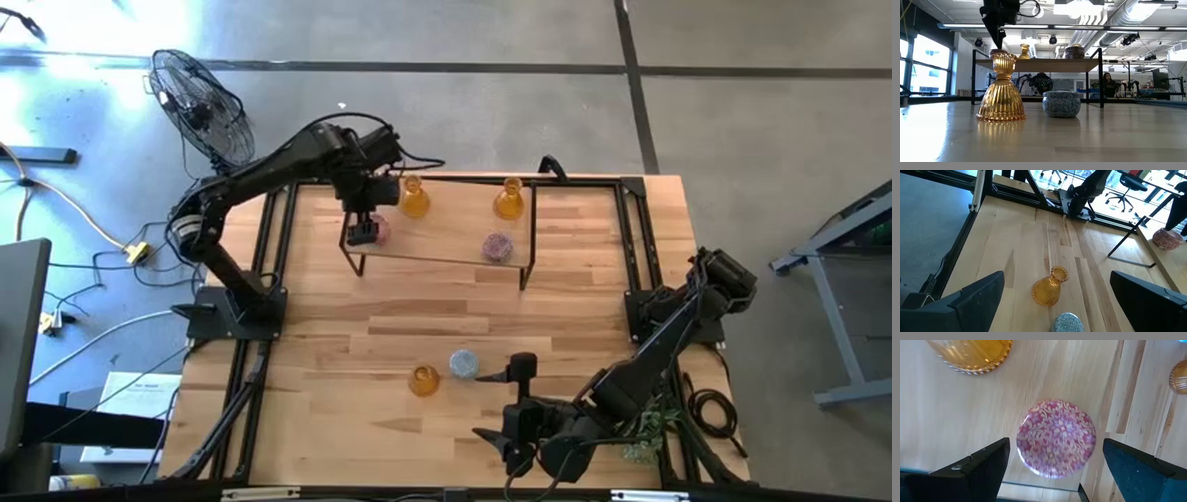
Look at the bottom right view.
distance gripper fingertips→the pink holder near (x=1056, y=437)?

1.0 cm.

